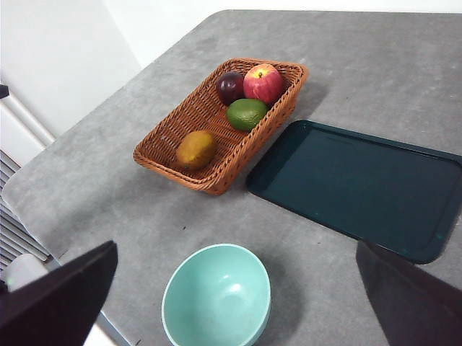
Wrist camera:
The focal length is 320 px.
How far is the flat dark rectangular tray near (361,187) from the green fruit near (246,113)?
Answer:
20.8 centimetres
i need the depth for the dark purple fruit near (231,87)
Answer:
Looks like 57.4 centimetres.
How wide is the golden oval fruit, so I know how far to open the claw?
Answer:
5.9 centimetres wide.
